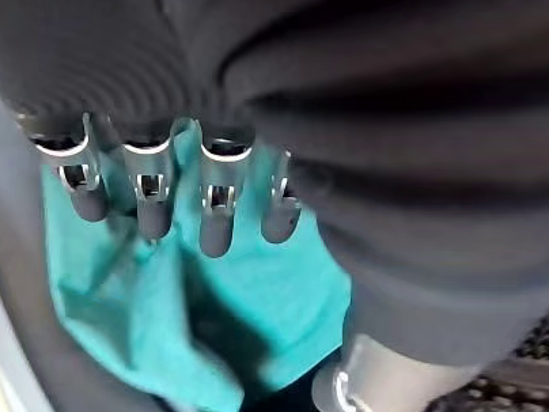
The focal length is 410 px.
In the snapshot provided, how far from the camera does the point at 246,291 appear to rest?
0.166 m

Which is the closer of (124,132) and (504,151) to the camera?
(504,151)

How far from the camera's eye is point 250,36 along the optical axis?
67 mm

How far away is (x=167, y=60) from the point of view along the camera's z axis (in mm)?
81

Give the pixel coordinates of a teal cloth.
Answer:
(226,321)

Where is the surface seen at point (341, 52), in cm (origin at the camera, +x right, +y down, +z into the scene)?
(0.8, -2.0, 5.9)

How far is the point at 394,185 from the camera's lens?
2.14 inches

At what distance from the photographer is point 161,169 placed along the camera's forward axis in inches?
5.33

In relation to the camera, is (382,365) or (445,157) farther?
(382,365)

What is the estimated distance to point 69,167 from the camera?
0.441ft

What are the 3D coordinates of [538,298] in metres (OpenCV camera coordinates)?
(0.035, 0.013, 0.059)

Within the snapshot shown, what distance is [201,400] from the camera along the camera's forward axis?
0.168 m

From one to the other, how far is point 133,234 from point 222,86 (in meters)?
0.098

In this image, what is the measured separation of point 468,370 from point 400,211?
0.126ft

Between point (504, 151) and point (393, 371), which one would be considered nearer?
point (504, 151)

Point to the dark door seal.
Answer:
(56, 367)

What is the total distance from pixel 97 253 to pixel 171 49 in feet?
0.362

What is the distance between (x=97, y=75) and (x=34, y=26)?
1.7 cm

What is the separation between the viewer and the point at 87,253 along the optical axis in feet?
0.534
